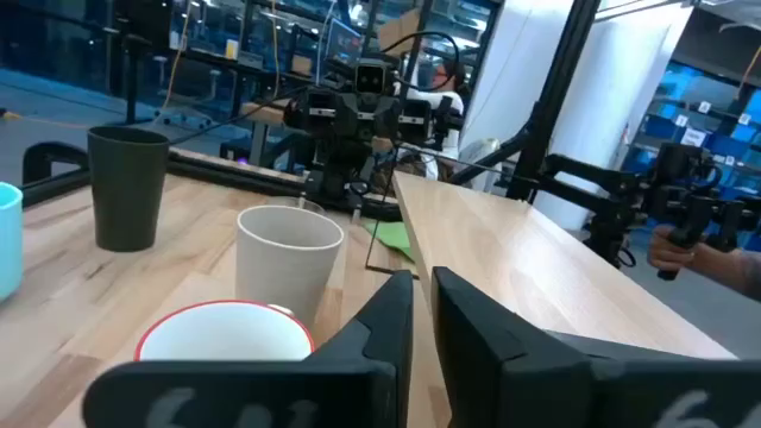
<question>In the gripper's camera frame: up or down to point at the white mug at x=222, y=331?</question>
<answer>Down</answer>
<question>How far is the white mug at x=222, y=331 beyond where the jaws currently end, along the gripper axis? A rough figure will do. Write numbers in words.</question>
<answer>Seven centimetres</answer>
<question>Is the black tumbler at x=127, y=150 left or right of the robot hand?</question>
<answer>Left</answer>
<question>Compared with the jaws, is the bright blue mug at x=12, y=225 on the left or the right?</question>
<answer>Left</answer>
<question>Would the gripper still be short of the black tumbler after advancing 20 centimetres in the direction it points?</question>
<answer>Yes</answer>
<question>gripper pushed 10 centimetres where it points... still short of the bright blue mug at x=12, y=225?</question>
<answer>Yes</answer>
